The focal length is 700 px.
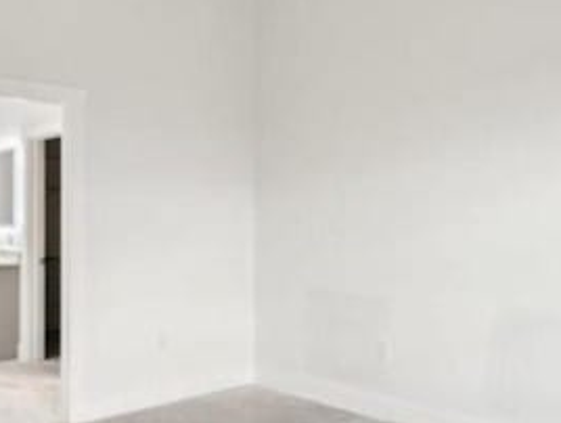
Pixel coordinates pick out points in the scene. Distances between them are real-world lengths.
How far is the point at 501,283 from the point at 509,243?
24cm

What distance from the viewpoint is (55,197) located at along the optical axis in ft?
22.7

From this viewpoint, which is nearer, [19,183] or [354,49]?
[354,49]

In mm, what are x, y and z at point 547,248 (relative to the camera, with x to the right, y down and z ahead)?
(1492, 205, 3745)

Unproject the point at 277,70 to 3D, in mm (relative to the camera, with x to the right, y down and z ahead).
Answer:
(-5, -1121, 5584)

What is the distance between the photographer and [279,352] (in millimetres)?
5545

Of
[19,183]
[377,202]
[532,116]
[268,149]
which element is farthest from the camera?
[19,183]

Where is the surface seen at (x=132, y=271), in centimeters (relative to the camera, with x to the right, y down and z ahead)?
(-102, 42, 510)

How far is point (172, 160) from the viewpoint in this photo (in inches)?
208

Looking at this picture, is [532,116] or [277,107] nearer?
[532,116]

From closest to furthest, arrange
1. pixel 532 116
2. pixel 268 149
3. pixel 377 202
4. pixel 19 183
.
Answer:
pixel 532 116 < pixel 377 202 < pixel 268 149 < pixel 19 183

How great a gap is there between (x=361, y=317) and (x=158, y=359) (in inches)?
59.7

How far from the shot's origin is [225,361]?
5.59 metres

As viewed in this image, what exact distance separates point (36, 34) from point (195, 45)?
119cm

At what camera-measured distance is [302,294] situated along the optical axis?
17.6 feet

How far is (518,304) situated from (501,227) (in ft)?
1.51

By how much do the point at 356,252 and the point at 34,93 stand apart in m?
2.34

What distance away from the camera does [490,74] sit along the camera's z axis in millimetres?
4051

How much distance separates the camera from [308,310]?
5.29 metres

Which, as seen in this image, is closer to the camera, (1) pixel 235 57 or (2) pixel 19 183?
(1) pixel 235 57

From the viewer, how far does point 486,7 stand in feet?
13.4

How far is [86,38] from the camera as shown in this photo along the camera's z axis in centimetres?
486

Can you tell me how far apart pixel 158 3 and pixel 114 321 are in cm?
229
